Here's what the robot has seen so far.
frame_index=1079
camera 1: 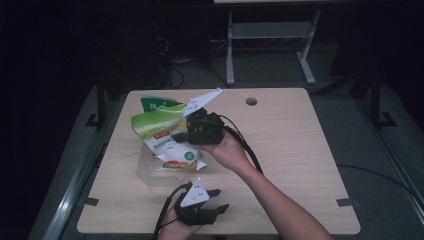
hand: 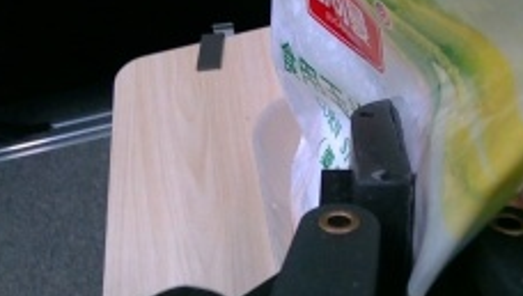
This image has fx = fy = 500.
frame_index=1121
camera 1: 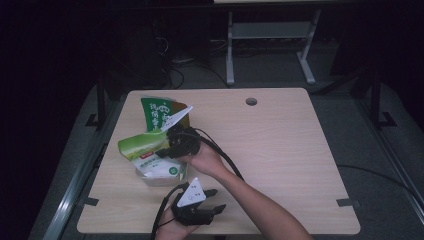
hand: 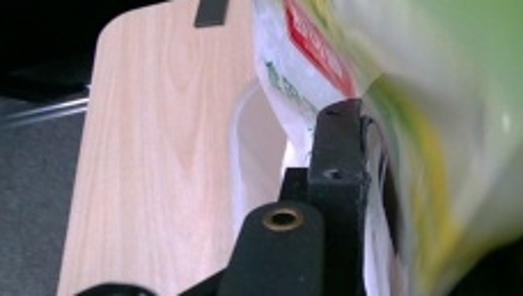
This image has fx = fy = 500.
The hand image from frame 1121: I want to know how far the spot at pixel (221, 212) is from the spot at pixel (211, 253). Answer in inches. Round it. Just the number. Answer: 1
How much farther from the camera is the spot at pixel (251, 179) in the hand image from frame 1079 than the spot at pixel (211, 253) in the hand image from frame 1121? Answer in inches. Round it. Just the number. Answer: 4
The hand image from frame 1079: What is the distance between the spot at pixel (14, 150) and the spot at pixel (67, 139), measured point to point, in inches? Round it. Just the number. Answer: 5
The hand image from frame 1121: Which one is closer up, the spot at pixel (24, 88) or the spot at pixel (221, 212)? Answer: spot at pixel (221, 212)
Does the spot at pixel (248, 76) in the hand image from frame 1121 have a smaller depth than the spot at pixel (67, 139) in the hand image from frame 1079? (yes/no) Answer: Yes.
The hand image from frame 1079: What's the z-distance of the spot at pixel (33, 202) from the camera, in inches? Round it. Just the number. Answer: 49
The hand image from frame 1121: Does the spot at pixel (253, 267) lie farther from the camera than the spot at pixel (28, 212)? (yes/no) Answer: No.
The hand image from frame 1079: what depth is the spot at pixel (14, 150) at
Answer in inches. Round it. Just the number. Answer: 52
